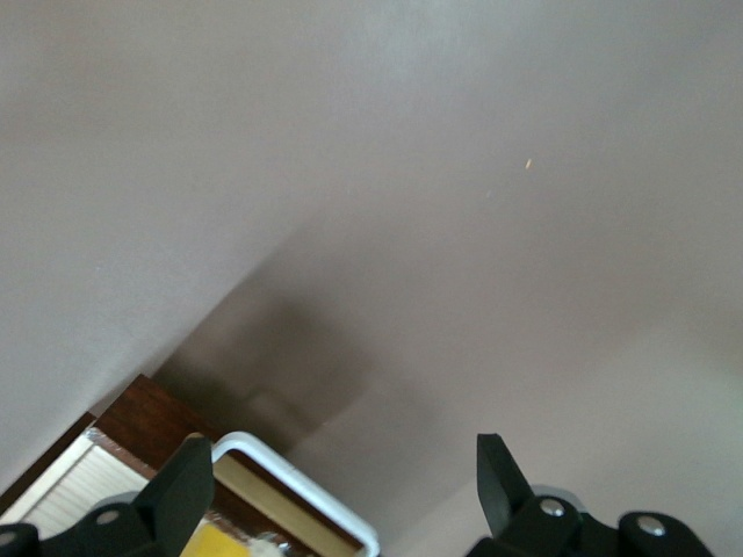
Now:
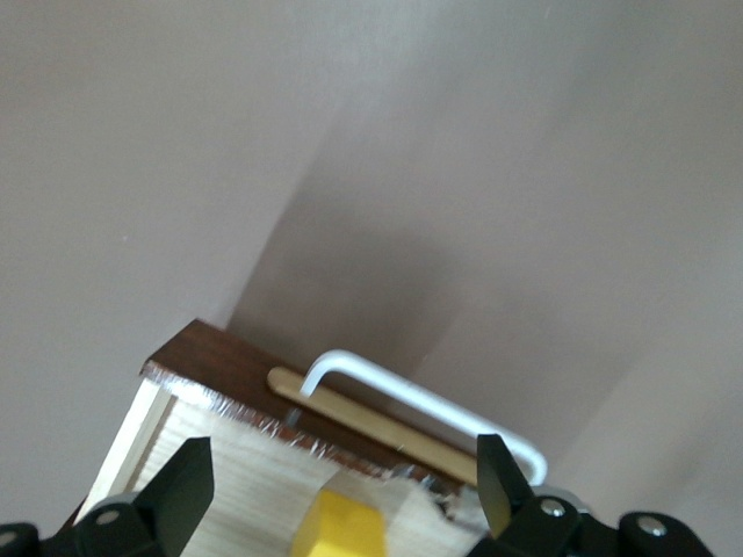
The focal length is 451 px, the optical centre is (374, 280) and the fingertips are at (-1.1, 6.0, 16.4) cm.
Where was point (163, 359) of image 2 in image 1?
[103, 424]
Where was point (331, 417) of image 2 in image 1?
[224, 484]
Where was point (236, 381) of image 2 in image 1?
[157, 445]
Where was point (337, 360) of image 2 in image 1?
[240, 442]
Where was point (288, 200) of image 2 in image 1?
[245, 274]
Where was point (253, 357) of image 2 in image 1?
[179, 421]
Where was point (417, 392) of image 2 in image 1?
[295, 478]
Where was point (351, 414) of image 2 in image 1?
[240, 483]
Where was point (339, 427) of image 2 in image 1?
[228, 492]
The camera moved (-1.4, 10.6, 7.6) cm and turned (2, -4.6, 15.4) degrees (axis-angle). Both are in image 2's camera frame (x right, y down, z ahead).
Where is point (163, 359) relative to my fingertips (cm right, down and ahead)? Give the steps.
In image 1: (103, 424)
Lens distortion: small
Without the rotation = (103, 424) rotated by (-2, 4.6, -15.4) degrees = (194, 496)
Disparity in y = 496 - 359 = 137 px
Pixels from centre = 496 - 280 = 216 px
Depth = (focal length * move down - pixels from centre * move ahead) / disparity = (451 * 10.6 - 216 * 7.6) / 137 = (4780.6 - 1641.6) / 137 = 3139 / 137 = 22.9 cm
Right of the camera = (x - centre x) * depth / focal length = (163 - 374) * 22.9 / 451 = -10.7 cm
Down from the camera = (y - centre y) * depth / focal length = (359 - 280) * 22.9 / 451 = 4.0 cm
From the fingertips = (right, down, depth) - fingertips = (-10.7, 4.0, 22.9) - (-1.1, 6.0, 16.4) = (-9.6, -2.0, 6.5) cm
Between the fingers? no
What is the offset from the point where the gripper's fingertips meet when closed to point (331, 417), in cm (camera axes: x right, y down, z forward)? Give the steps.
In image 1: (224, 484)
Lens distortion: small
Without the rotation = (224, 484) rotated by (-2, 4.6, -15.4) degrees = (322, 527)
Disparity in y = 527 - 417 = 110 px
Pixels from centre = 527 - 280 = 247 px
Depth = (focal length * move down - pixels from centre * move ahead) / disparity = (451 * 10.6 - 247 * 7.6) / 110 = (4780.6 - 1877.2) / 110 = 2903.4 / 110 = 26.4 cm
Right of the camera = (x - centre x) * depth / focal length = (331 - 374) * 26.4 / 451 = -2.5 cm
Down from the camera = (y - centre y) * depth / focal length = (417 - 280) * 26.4 / 451 = 8.0 cm
From the fingertips = (right, down, depth) - fingertips = (-2.5, 8.0, 26.4) - (-1.1, 6.0, 16.4) = (-1.4, 2.0, 10.0) cm
Between the fingers? no
